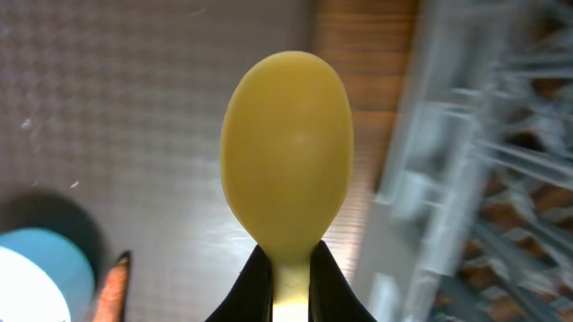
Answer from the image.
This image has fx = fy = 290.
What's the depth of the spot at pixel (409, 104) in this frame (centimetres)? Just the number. 21.2
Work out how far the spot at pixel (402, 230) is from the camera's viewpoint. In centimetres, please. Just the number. 18.2
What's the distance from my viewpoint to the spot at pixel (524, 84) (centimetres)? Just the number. 19.1
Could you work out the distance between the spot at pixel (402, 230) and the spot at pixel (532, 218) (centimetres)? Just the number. 12.1
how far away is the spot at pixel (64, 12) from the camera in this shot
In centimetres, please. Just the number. 21.4
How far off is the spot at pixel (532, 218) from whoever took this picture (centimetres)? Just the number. 22.0
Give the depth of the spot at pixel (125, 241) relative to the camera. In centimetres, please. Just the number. 26.1
